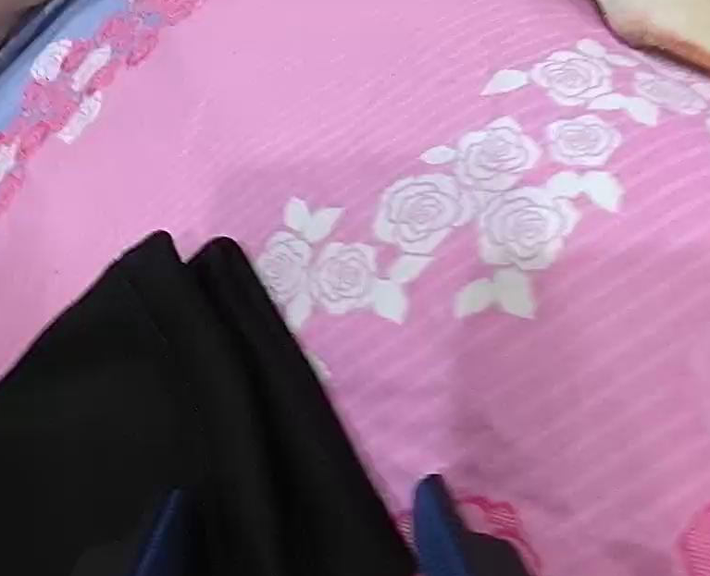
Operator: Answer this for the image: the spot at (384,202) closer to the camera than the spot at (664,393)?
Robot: no
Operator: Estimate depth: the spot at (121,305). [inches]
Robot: about 6.4 in
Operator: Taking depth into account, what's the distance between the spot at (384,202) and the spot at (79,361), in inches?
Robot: about 4.3 in
